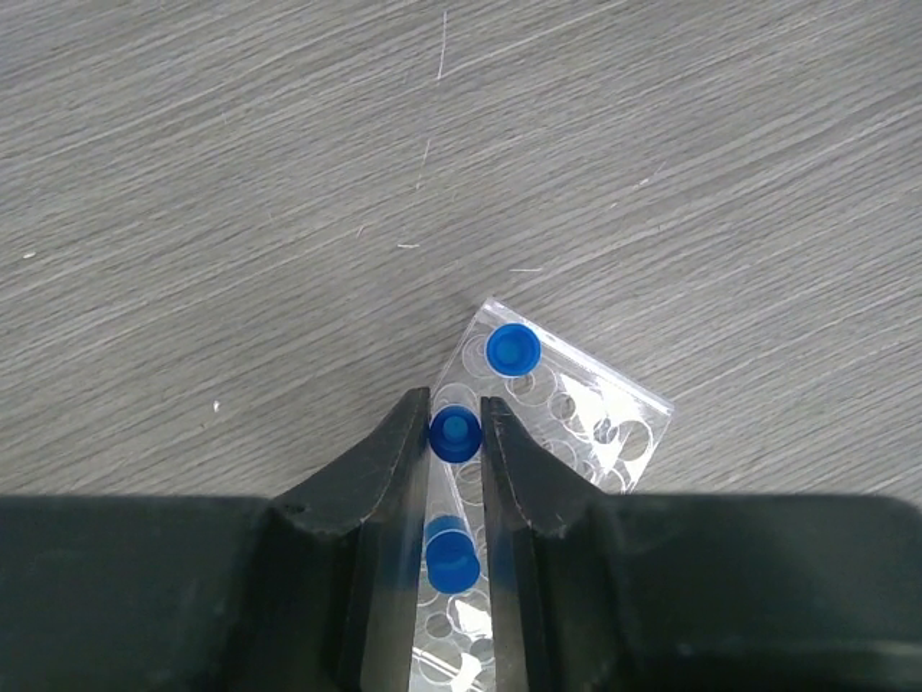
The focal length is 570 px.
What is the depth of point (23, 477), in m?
0.209
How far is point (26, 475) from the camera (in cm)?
20.9
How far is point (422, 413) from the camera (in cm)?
13.5
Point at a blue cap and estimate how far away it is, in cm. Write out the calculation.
Pixel: (513, 346)
Edge pixels: (486, 349), (540, 349)
Apparent size = 540 - 486 = 54 px
True size ≈ 1.3 cm
Depth = focal length × true size / apparent size = 570 × 1.3 / 54 = 13.7 cm
